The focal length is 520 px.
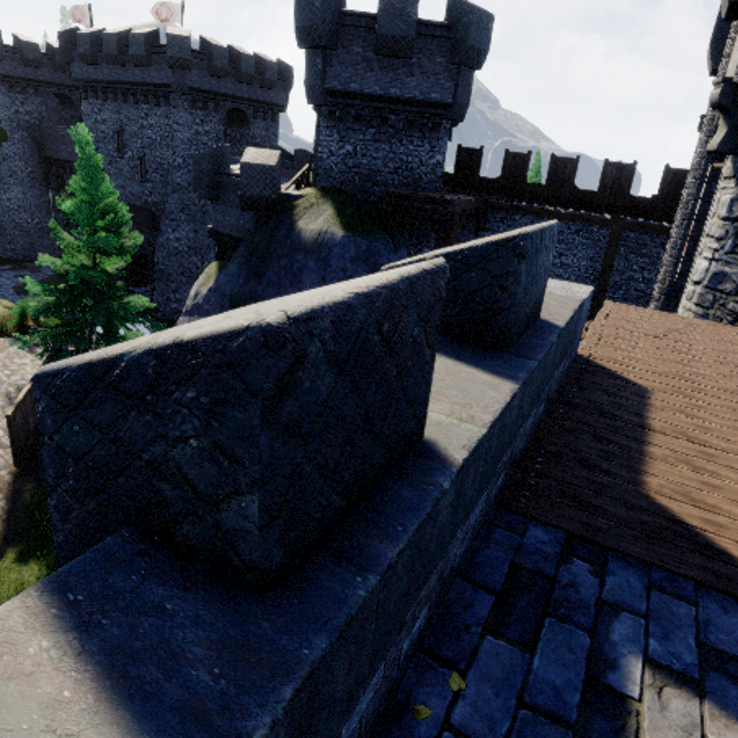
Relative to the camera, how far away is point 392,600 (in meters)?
2.16

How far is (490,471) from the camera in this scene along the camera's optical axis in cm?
344

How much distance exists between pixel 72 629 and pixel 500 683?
6.88 feet

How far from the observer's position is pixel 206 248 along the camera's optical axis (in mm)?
36211

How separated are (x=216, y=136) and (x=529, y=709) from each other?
128ft

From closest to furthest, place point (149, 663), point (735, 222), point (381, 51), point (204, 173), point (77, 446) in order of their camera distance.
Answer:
point (149, 663)
point (77, 446)
point (735, 222)
point (381, 51)
point (204, 173)

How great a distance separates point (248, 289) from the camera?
775 inches

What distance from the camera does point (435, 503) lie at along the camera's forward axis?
7.81 feet

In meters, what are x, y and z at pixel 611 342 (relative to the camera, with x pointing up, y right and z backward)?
(0.44, 3.84, -8.15)

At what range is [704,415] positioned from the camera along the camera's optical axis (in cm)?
593

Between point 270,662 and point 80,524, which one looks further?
point 80,524

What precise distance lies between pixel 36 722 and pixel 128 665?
23cm

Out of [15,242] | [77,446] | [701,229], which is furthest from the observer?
[15,242]

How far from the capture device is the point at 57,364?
207cm

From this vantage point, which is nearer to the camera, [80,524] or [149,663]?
[149,663]

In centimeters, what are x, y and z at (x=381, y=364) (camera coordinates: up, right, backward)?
(2, 5, -212)

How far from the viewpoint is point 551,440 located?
199 inches

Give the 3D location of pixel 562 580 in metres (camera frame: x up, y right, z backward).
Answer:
(-1.38, 1.27, -3.45)

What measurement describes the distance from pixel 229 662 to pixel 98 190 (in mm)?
22905

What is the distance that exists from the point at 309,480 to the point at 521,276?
2841 millimetres

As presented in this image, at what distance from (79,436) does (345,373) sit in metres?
1.10

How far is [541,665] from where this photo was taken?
286cm

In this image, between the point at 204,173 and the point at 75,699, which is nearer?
the point at 75,699
